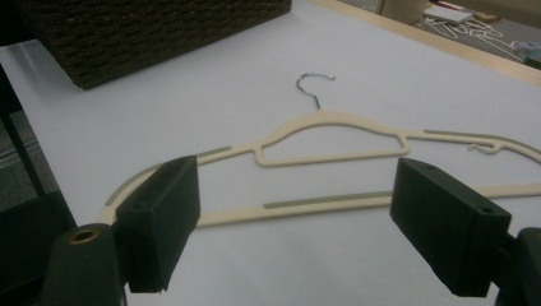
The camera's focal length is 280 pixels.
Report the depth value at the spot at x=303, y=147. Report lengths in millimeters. I'd say 281 millimeters.
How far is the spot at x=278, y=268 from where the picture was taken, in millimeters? The spot at x=278, y=268 sits about 201 millimeters away.
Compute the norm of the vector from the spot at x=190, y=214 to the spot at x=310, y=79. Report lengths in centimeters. roughly 30.6 centimeters
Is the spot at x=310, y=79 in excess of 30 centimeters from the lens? yep
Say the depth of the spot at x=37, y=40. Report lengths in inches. Approximately 17.0 inches.
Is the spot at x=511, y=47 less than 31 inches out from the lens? nope
